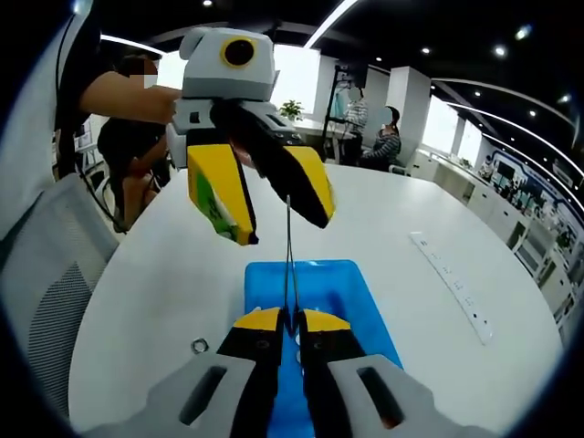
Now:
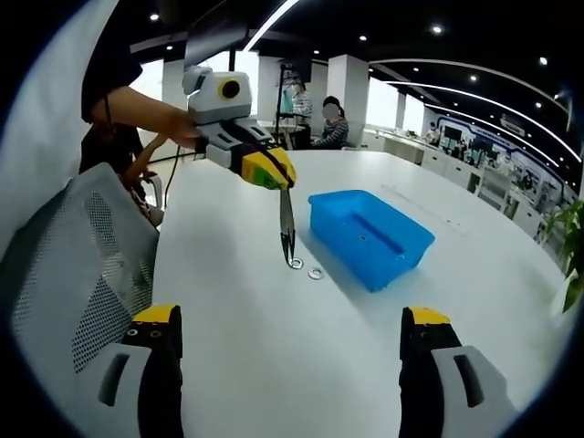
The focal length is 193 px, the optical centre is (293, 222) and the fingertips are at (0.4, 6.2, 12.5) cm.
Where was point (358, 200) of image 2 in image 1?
[343, 276]
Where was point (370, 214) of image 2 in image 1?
[351, 302]
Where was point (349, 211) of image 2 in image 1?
[326, 289]
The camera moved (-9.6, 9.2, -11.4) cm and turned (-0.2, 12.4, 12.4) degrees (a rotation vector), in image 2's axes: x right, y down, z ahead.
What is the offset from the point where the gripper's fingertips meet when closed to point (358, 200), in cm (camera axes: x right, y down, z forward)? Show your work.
In image 1: (343, 276)
Lens distortion: small
Corrected for the turn = (343, 276) rotated by (0.2, -12.4, -12.4) degrees = (310, 266)
Parallax in y = 266 - 200 = 66 px
Pixels from centre = 266 - 222 = 44 px
Depth = (focal length * move down - pixels from centre * move ahead) / parallax = (193 * 9.2 - 44 * (-11.4)) / 66 = (1775.6 - (-501.6)) / 66 = 2277.2 / 66 = 34.5 cm
Right of the camera: about 12.2 cm
Down from the camera: about -4.2 cm
Offset = (right, down, depth) - fingertips = (12.2, -4.2, 34.5) - (0.4, 6.2, 12.5) = (11.8, -10.4, 22.0) cm
Between the fingers? no
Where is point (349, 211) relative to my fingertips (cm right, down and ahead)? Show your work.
In image 1: (326, 289)
Lens distortion: small
Corrected for the turn = (326, 289) rotated by (0.2, -12.4, -12.4) degrees = (297, 283)
Parallax in y = 283 - 211 = 72 px
Pixels from centre = 283 - 222 = 61 px
Depth = (focal length * move down - pixels from centre * move ahead) / parallax = (193 * 9.2 - 61 * (-11.4)) / 72 = (1775.6 - (-695.4)) / 72 = 2471 / 72 = 34.3 cm
Right of the camera: about 10.5 cm
Down from the camera: about -2.1 cm
Offset = (right, down, depth) - fingertips = (10.5, -2.1, 34.3) - (0.4, 6.2, 12.5) = (10.1, -8.3, 21.8) cm
Between the fingers? no
